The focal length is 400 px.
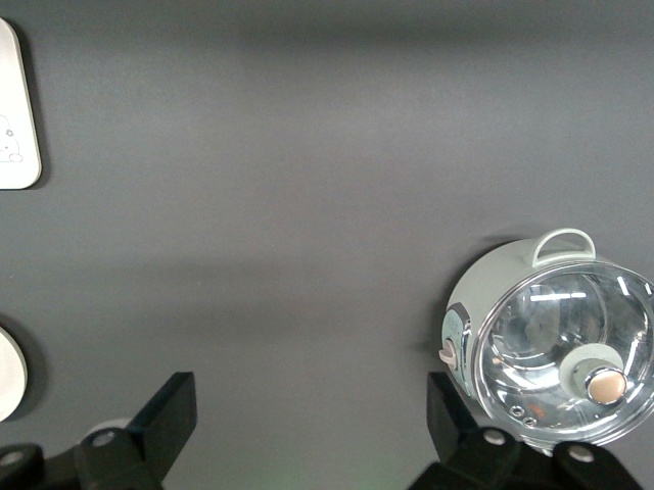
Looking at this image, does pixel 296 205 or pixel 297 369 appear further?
pixel 297 369

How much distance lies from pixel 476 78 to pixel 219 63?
33.9cm

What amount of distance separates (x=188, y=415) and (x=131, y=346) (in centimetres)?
53.3

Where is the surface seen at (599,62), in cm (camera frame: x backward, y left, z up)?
(-51.0, -35.2, 24.0)

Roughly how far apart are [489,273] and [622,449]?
0.433m

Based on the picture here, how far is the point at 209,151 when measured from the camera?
541 millimetres

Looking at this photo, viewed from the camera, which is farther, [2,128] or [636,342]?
[2,128]

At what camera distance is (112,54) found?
51.6cm

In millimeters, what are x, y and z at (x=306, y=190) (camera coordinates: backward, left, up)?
(-551, 33, 78)

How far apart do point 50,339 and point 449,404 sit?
2.235ft

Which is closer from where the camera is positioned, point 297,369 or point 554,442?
point 554,442

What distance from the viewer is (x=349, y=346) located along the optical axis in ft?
1.980

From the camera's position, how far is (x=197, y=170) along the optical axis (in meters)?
0.547

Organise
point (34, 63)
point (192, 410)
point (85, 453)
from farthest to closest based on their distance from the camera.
point (34, 63), point (192, 410), point (85, 453)

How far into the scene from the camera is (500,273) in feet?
1.586

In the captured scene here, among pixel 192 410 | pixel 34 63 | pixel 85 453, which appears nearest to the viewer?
pixel 85 453

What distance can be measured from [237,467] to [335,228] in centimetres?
43.6

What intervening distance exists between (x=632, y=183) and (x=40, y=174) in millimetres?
826

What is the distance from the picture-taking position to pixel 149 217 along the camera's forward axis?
56.2 cm

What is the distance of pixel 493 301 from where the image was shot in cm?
45.8

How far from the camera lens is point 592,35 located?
0.503m

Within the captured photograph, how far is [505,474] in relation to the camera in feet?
0.301

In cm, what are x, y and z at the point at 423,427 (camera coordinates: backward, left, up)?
(-63.4, -15.1, -29.2)
